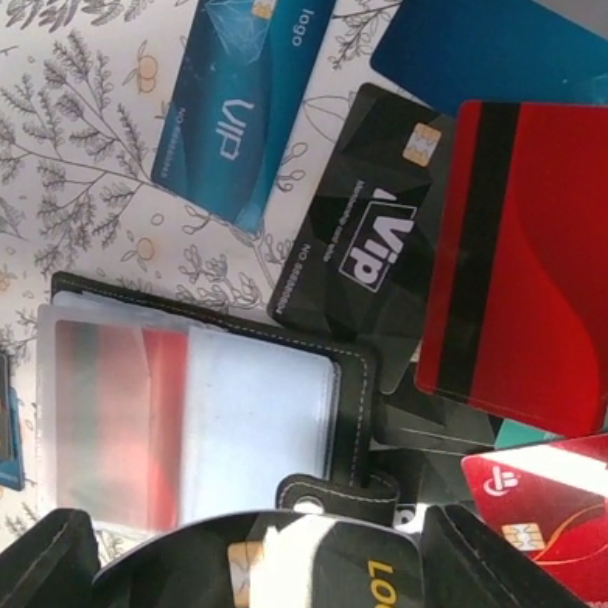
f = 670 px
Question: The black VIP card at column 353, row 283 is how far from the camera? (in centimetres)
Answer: About 21.9 centimetres.

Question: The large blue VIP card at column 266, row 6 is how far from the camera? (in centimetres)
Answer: About 22.3 centimetres.

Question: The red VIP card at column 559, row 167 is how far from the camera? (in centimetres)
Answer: About 17.8 centimetres.

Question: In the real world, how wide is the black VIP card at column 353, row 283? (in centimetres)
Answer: About 4.5 centimetres.

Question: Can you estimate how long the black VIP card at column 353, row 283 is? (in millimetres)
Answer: About 77 millimetres.

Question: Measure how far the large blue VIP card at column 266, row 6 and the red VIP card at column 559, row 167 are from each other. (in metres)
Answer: About 0.110 metres.

